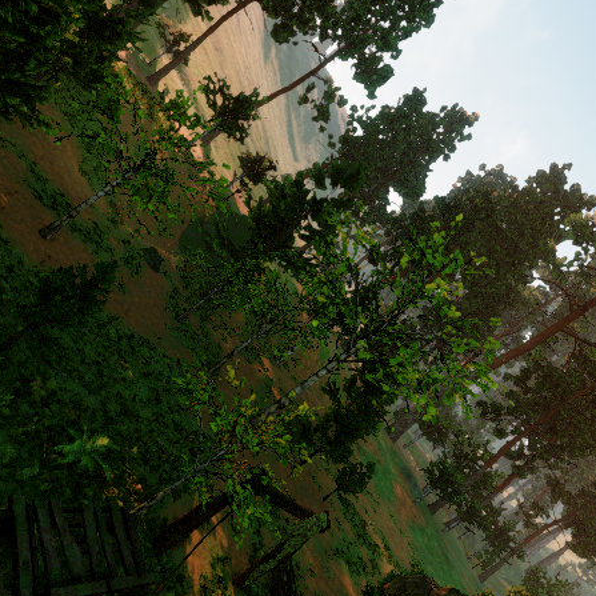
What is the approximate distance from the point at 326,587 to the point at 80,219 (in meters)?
20.1

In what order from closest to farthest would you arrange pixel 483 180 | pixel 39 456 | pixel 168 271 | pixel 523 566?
pixel 39 456
pixel 168 271
pixel 483 180
pixel 523 566

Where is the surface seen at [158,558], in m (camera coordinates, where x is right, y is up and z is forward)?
(-3.70, -6.92, 11.90)

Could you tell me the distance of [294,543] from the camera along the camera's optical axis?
13627 mm

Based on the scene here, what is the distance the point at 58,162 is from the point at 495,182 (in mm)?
64257

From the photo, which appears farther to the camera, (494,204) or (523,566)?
(523,566)

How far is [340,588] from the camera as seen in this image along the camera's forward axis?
20.5 m

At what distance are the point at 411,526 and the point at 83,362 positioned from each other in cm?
3450

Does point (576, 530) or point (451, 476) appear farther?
point (576, 530)

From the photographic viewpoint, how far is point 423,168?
5601 centimetres

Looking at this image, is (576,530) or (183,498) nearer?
(183,498)

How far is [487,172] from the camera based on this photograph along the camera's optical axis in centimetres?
6936

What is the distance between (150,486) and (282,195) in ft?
61.7

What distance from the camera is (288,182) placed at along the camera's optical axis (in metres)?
27.6

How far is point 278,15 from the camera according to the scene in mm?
38058

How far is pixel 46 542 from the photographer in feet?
24.0

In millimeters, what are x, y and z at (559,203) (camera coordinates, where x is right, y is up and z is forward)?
(32362, 11772, 50753)

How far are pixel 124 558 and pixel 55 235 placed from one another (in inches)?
530

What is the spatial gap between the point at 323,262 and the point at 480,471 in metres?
35.5

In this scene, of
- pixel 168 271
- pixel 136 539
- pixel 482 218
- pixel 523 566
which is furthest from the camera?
pixel 523 566

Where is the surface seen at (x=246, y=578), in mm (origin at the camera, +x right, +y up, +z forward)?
(-1618, -8925, 14139)

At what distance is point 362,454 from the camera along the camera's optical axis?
40.1 meters

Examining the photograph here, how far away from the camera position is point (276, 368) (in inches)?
1353
